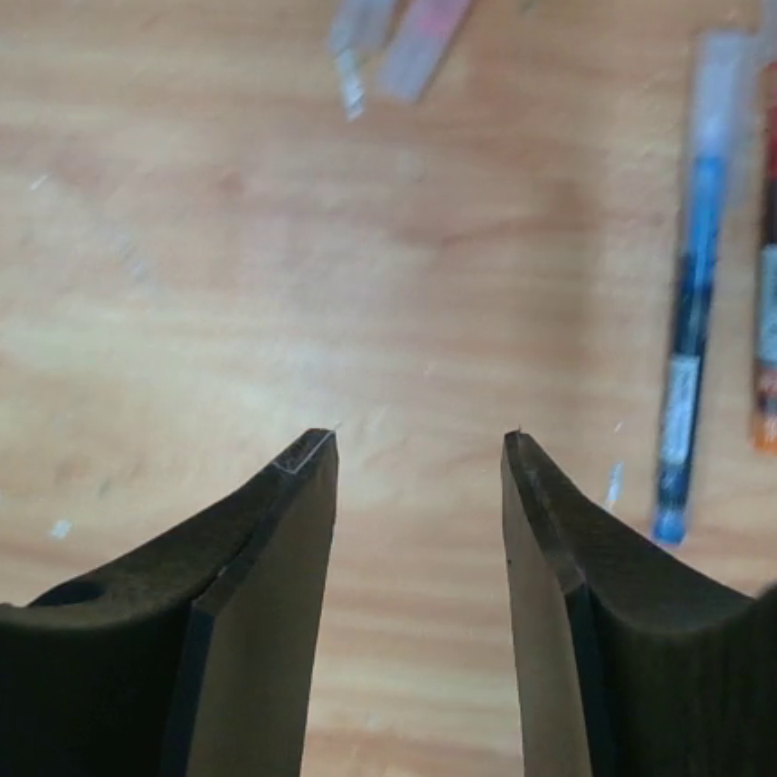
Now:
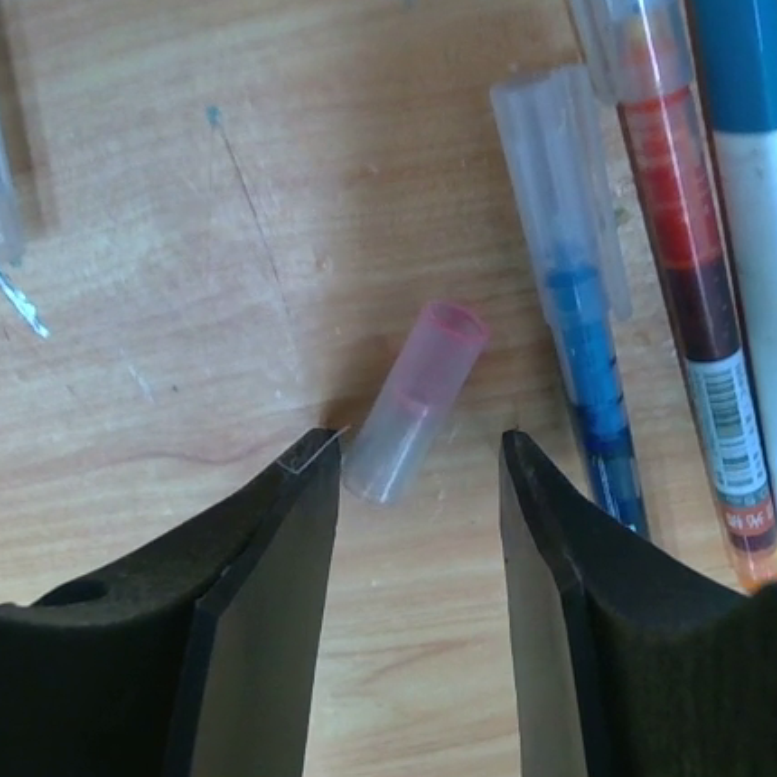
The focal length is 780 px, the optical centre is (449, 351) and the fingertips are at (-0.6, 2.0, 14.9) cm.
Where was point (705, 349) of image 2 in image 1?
out of view
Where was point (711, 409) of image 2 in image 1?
[771, 286]
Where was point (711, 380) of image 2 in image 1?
out of view
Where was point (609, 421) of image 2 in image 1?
[700, 275]
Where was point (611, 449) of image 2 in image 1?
[696, 295]
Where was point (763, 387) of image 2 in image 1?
out of view
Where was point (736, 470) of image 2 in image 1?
out of view
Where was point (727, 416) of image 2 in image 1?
out of view
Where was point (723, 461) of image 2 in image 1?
[770, 328]
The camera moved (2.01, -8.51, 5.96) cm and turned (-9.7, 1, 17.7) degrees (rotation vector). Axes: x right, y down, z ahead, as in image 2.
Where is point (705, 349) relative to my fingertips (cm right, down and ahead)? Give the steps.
Same point in image 1: out of view, so can't triangulate
Estimated depth ≈ 13.0 cm
Right of the camera = (x − centre x) × depth / focal length = (705 − 449) × 13.0 / 780 = 4.3 cm
Down from the camera = (y − centre y) × depth / focal length = (349 − 351) × 13.0 / 780 = 0.0 cm
Offset = (right, down, depth) − fingertips = (4.3, 0.0, 13.0) − (-0.6, 2.0, 14.9) = (4.9, -2.0, -1.9) cm
Would closing now pinch that exact spot? no
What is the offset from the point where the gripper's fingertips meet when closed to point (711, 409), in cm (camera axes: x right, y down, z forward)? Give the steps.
Same point in image 1: (771, 286)
Lens distortion: small
Without the rotation = (771, 286) rotated by (9.7, -1, -17.7) degrees = (711, 55)
Disparity in y = 55 − 409 = -354 px
Pixels from centre = 55 − 351 = -296 px
Depth = (focal length × move down − pixels from centre × move ahead) / disparity = (780 × (-8.51) − (-296) × 5.96) / (-354) = (-6637.8 − (-1764.16)) / (-354) = -4873.64 / (-354) = 13.8 cm
Right of the camera = (x − centre x) × depth / focal length = (711 − 449) × 13.8 / 780 = 4.6 cm
Down from the camera = (y − centre y) × depth / focal length = (409 − 351) × 13.8 / 780 = 1.0 cm
Offset = (right, down, depth) − fingertips = (4.6, 1.0, 13.8) − (-0.6, 2.0, 14.9) = (5.2, -1.0, -1.1) cm
Would closing now pinch that exact spot? no
